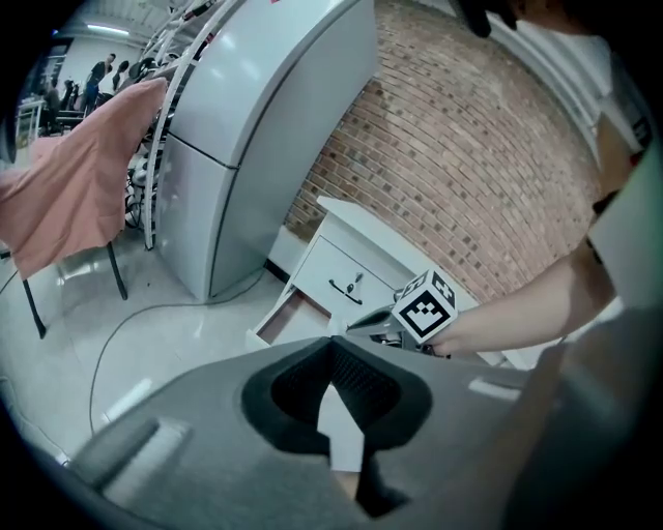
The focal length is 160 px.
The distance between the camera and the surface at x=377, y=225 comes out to 63.8 centimeters.
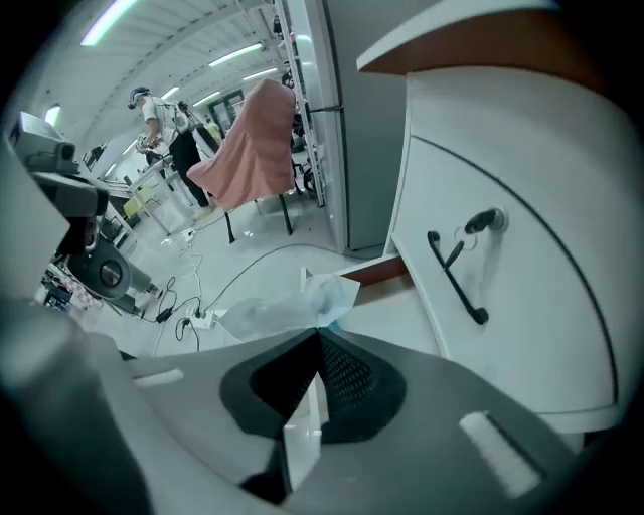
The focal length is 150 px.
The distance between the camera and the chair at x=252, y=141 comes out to 60.8 centimeters.
